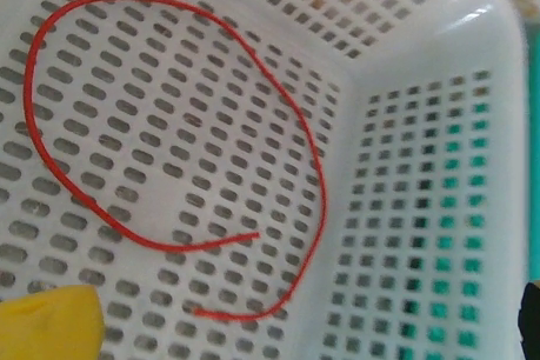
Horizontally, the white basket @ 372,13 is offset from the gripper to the right.
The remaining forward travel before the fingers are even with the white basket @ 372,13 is 20.9 cm.
